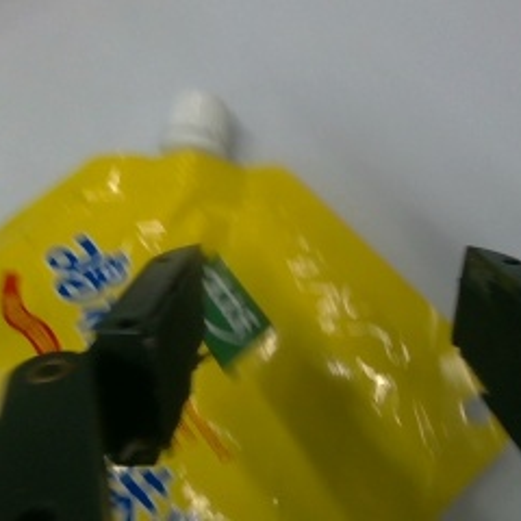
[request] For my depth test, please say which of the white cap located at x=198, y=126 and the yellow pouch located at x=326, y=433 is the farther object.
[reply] In this photo, of the white cap located at x=198, y=126 and the yellow pouch located at x=326, y=433, the more distant one is the white cap.
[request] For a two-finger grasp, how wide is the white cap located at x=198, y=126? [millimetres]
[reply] The true width of the white cap located at x=198, y=126 is 20 mm.
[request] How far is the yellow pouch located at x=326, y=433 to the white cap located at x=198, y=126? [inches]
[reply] The straight-line distance between the yellow pouch located at x=326, y=433 and the white cap located at x=198, y=126 is 4 in.
